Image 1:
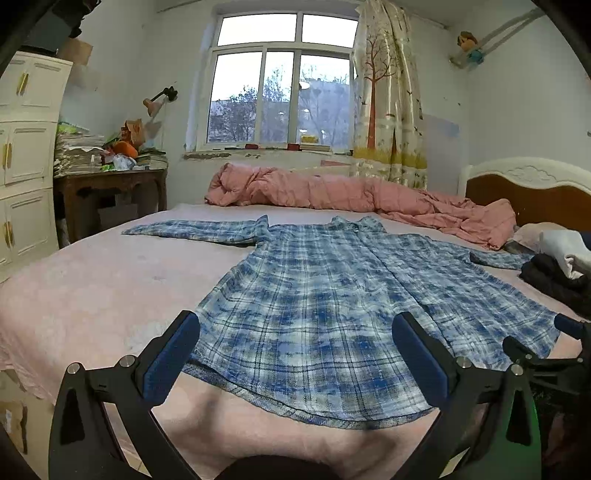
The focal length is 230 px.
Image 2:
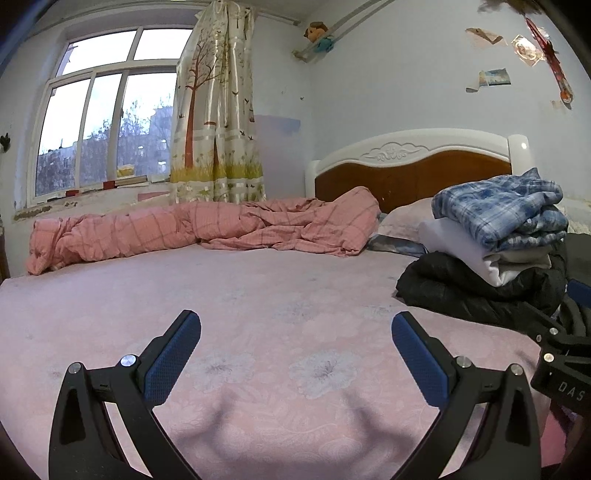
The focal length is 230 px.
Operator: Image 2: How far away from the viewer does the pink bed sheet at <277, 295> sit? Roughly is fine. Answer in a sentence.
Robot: Seen from the camera, the pink bed sheet at <277, 295> lies at a depth of 424 mm.
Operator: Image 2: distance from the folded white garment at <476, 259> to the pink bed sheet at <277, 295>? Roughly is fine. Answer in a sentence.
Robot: The real-world distance between the folded white garment at <476, 259> and the pink bed sheet at <277, 295> is approximately 347 mm.
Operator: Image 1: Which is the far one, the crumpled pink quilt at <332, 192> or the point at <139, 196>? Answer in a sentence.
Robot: Between the crumpled pink quilt at <332, 192> and the point at <139, 196>, the more distant from the lens is the point at <139, 196>.
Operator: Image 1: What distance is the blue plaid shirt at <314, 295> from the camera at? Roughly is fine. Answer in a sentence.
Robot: The camera depth at the blue plaid shirt at <314, 295> is 313 mm.
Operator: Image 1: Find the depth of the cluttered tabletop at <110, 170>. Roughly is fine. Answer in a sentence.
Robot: The estimated depth of the cluttered tabletop at <110, 170> from the camera is 912 mm.
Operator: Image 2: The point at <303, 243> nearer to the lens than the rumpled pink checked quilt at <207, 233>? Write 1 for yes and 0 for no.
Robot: 1
